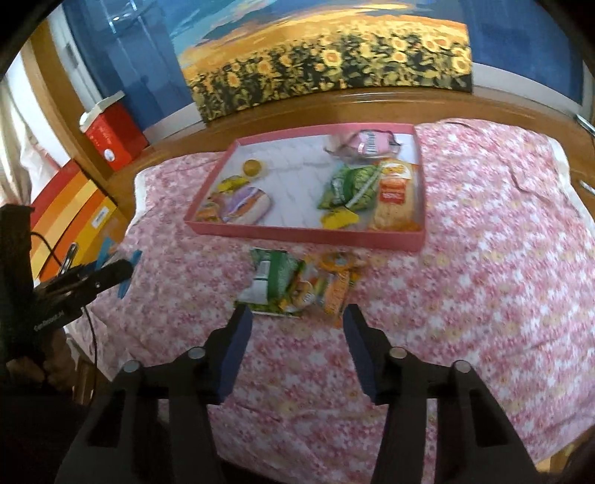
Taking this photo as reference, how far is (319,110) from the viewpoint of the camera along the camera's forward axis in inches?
11.46

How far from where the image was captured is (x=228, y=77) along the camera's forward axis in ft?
0.999

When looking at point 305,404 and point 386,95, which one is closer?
point 305,404

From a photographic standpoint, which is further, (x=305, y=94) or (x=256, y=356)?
(x=305, y=94)

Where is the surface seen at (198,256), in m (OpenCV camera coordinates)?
(-0.123, 0.009, 0.264)

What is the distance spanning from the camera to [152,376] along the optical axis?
2.43 inches

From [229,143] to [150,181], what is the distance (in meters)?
0.193

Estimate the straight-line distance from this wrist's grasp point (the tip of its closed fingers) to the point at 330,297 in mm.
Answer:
45

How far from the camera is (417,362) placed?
2.63 inches

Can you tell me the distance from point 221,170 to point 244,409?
1.047ft

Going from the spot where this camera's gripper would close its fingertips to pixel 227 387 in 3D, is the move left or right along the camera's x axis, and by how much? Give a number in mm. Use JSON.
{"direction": "left", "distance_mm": 26}

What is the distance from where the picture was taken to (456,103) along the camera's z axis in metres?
0.218

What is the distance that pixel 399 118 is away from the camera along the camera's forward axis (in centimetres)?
26.7

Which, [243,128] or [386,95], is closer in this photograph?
[386,95]

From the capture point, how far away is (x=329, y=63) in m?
0.257

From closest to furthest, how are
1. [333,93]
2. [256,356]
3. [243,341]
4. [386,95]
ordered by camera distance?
[243,341] → [256,356] → [386,95] → [333,93]

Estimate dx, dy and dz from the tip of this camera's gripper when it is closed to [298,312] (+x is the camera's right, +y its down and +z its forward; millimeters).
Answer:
(-1, 16, 57)

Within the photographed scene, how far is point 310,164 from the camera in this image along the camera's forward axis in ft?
0.957

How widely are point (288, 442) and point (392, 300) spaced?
13.5 cm

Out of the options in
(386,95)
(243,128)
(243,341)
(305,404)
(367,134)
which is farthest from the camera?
(243,128)

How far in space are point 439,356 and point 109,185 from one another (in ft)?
2.811

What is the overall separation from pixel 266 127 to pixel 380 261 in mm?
277

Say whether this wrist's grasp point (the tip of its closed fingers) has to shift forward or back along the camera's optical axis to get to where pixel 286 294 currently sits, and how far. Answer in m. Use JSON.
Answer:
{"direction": "forward", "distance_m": 0.050}

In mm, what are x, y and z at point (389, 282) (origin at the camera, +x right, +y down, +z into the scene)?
(76, 27, 178)

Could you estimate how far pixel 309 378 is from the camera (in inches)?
5.85

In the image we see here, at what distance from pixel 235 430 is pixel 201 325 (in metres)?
0.108

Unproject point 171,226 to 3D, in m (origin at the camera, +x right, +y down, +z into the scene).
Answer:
(-0.198, -0.037, 0.319)
